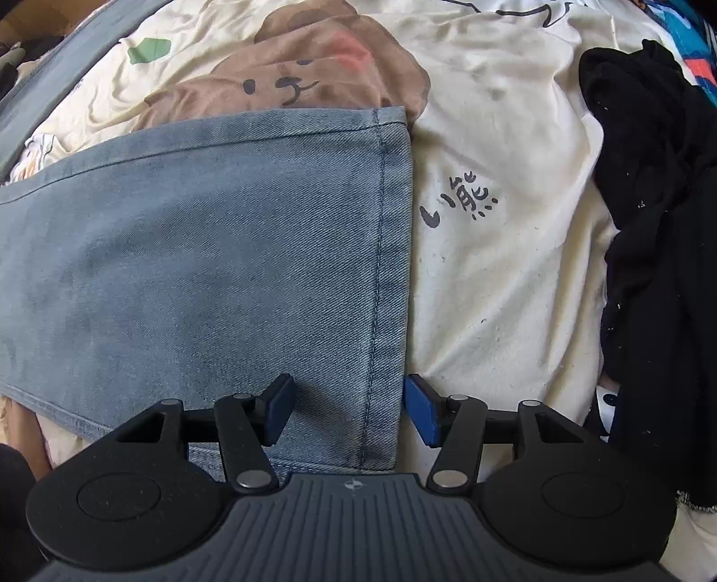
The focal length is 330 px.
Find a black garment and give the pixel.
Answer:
(654, 251)

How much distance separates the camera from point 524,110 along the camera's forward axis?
0.159 meters

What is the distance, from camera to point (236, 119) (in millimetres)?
172

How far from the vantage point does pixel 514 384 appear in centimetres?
14.1

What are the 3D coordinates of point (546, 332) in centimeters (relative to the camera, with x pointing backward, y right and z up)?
(-13.8, 8.7, -1.2)

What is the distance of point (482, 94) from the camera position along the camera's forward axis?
0.163 m

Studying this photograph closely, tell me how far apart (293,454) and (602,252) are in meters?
0.204

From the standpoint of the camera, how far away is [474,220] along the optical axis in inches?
6.30

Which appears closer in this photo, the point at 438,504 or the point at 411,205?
the point at 438,504

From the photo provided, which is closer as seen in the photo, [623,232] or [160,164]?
[623,232]

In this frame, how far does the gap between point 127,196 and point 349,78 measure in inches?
6.71

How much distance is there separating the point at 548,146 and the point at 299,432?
0.212 m

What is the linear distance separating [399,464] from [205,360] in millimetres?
117

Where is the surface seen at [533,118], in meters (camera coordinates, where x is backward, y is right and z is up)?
(-0.158, 0.104, 0.114)

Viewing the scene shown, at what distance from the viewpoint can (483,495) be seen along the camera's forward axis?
52mm

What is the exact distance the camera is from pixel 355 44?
6.49 inches

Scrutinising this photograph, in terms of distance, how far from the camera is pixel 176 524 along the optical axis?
0.135 ft

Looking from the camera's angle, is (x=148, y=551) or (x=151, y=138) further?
(x=151, y=138)
